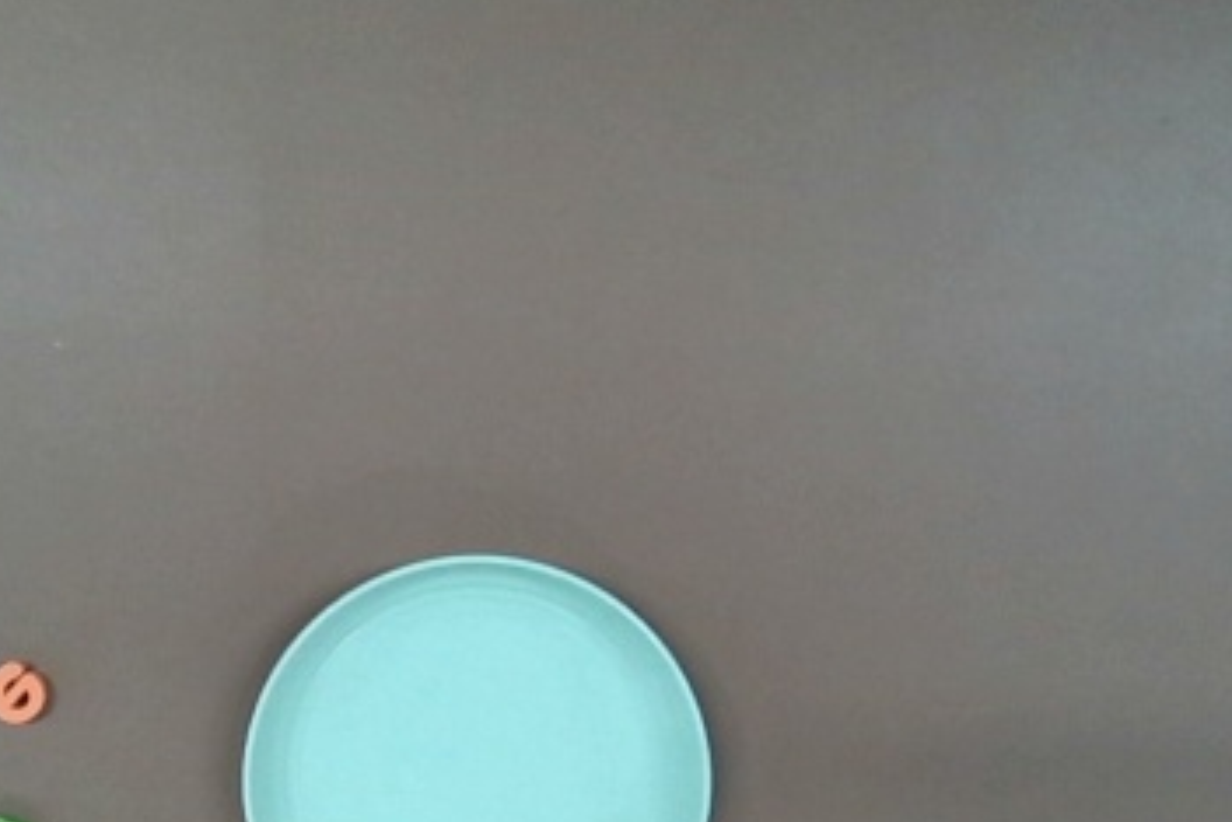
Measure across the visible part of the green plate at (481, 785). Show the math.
Real size ≈ 20.0 cm
Opposite edges: (243, 783), (712, 783)
Size in pixels = 712 − 243 = 469 px
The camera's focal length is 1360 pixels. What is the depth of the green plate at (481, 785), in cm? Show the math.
Depth = focal length × real size ÷ size in pixels = 1360 × 20.0 ÷ 469 = 58.0 cm
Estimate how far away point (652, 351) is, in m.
0.57
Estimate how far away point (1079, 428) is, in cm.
57.6
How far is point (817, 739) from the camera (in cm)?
59.5
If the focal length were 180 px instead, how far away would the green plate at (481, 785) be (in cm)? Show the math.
Depth = focal length × real size ÷ size in pixels = 180 × 20.0 ÷ 469 = 7.7 cm
